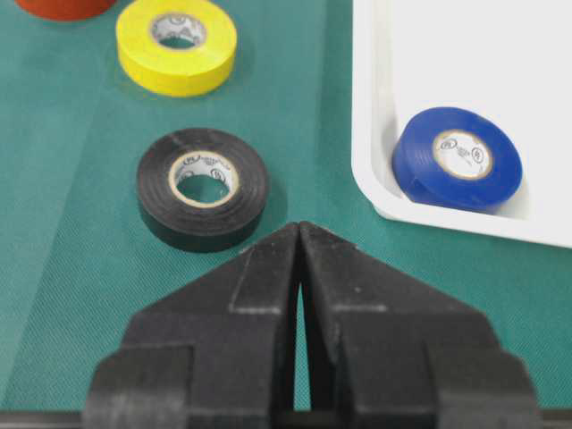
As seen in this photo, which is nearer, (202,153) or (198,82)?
(202,153)

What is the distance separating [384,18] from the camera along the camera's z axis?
417mm

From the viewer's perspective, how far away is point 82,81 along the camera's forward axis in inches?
13.29

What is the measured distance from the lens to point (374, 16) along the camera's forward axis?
390 mm

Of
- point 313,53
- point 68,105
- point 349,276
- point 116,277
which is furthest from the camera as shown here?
point 313,53

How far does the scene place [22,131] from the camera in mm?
313

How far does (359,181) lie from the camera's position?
301mm

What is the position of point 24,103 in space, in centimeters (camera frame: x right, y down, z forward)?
(-14.3, -6.6, 32.2)

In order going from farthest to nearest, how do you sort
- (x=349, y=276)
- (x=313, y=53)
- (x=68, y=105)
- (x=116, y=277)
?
(x=313, y=53), (x=68, y=105), (x=116, y=277), (x=349, y=276)

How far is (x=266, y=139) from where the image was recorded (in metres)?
0.34

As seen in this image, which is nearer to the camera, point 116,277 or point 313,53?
point 116,277

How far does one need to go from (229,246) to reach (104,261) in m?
0.06

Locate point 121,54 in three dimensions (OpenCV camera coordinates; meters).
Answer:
(-0.093, -0.098, 0.336)

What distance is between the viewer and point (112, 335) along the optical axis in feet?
0.87

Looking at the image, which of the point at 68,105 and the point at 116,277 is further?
the point at 68,105

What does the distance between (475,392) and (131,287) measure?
8.90 inches

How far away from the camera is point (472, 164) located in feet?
1.16

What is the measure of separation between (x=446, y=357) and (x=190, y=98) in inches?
11.51

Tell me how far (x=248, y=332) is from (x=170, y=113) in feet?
0.91

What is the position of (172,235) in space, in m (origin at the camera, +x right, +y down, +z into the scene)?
(-0.054, 0.006, 0.283)

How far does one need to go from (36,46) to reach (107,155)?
0.09 metres

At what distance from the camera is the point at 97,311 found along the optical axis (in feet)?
0.89

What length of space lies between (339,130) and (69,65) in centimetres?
16.5
